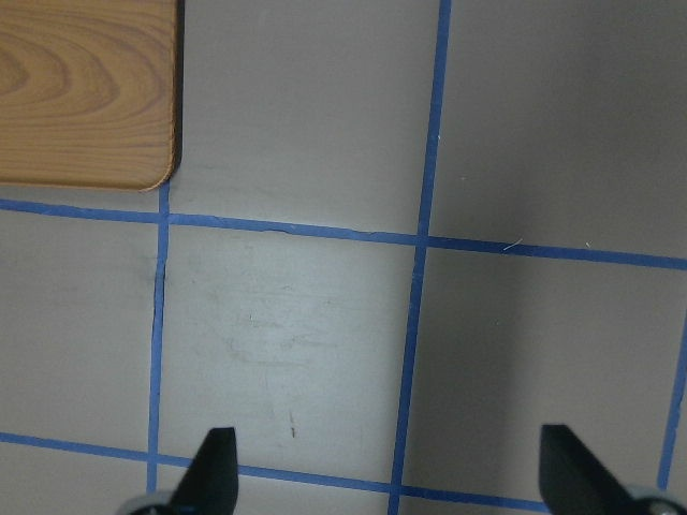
Q: Say the depth of the point at (348, 155). Answer in centimetres.
A: 44.4
Q: Which one is closer up, the point at (40, 468) or the point at (640, 182)?
A: point at (640, 182)
Q: Has the point at (238, 400) got more than 21 centimeters of space between it and the camera?
A: yes
Q: Depth estimate for the point at (151, 39), please. Answer in centimetres.
A: 44.5
Q: Under 100 centimeters from the camera, the point at (262, 435)?
A: yes
